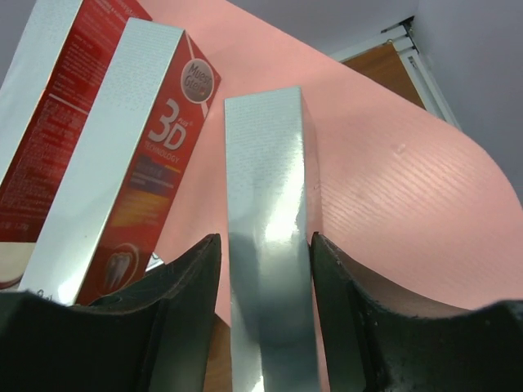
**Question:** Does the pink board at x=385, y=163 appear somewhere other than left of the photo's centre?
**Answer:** Yes.

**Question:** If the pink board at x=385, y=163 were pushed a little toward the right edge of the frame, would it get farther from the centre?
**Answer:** Yes.

